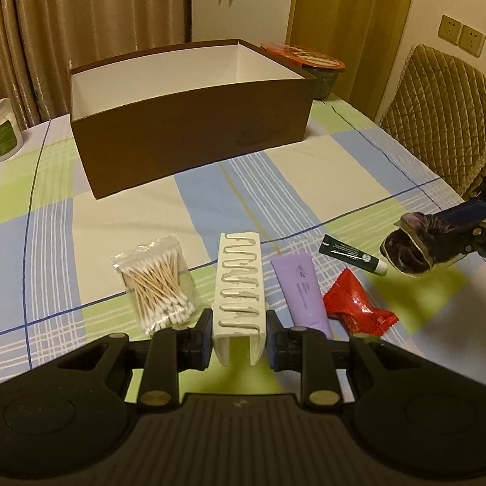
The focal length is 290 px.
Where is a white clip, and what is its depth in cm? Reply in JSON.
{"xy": [238, 316], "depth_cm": 14.3}
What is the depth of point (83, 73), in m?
0.38
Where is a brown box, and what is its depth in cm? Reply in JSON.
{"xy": [155, 113], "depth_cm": 29.2}
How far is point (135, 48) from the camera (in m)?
1.07
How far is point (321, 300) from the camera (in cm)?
25.3
